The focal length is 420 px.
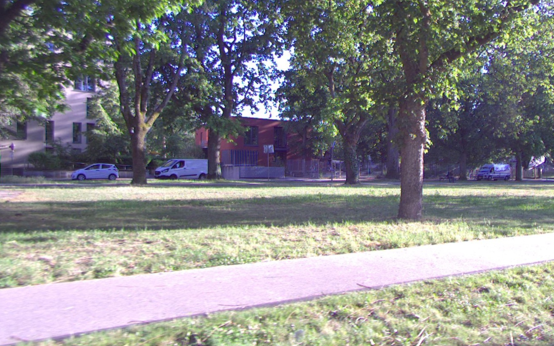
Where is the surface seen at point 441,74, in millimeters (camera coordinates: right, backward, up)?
(4182, -10247, 2405)

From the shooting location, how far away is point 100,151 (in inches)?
1688

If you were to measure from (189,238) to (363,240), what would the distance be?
2.92 metres

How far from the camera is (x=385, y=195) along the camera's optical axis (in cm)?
1675

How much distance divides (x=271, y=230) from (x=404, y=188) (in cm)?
374

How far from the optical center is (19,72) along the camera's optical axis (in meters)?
8.60

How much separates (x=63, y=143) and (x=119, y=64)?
33644mm

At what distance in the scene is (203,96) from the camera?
33151 mm

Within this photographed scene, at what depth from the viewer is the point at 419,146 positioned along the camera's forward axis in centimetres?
993

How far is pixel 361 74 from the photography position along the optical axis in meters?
9.53

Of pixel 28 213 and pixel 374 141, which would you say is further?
pixel 374 141

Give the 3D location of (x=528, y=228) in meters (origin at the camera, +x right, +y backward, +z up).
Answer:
(5.68, -8.92, -1.21)

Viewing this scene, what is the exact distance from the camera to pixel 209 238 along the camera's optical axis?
22.9ft

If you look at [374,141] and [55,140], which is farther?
[374,141]

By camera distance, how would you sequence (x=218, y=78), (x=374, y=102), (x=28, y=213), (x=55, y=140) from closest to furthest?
(x=28, y=213), (x=374, y=102), (x=218, y=78), (x=55, y=140)

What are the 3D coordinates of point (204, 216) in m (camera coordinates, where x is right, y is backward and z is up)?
(-1.66, -10.07, -0.98)

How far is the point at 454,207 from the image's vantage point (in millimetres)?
12049

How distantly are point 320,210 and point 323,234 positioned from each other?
3.54 m

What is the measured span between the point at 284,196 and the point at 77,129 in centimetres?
4365

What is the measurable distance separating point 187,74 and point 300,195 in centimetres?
1642

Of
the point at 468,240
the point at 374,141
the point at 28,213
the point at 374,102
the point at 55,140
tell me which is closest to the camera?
the point at 468,240

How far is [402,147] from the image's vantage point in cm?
984

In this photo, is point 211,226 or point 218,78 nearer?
point 211,226
